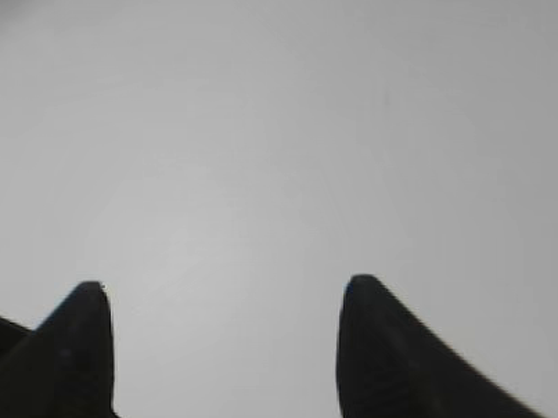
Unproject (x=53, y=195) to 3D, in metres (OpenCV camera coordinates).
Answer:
(-0.130, -0.008, 0.384)

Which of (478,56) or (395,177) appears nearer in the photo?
(395,177)

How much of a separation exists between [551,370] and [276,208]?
159 millimetres

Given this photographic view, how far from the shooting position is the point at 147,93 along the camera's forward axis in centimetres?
41.9

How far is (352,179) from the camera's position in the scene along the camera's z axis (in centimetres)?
39.2

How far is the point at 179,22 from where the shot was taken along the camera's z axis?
448mm

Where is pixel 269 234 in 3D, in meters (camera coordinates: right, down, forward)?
(-0.005, 0.014, 0.374)

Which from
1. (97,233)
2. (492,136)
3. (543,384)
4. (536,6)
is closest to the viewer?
(543,384)

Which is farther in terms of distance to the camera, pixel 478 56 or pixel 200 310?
pixel 478 56

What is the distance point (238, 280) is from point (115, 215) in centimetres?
8.1

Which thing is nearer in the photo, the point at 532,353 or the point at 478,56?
the point at 532,353

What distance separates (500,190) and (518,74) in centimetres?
8.6

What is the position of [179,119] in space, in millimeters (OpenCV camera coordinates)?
(-61, -55, 410)

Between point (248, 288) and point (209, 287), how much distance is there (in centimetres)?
2.1

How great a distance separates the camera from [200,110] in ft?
1.358

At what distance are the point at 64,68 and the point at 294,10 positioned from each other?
0.513 feet

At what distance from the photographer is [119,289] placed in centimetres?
35.8

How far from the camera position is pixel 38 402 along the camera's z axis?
0.080 meters

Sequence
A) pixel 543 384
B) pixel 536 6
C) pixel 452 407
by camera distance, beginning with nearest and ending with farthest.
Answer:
pixel 452 407 < pixel 543 384 < pixel 536 6

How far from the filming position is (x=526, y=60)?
0.435 meters

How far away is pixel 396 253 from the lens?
37.0 cm

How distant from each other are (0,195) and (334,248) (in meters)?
0.193

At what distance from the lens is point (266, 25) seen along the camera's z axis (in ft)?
1.467
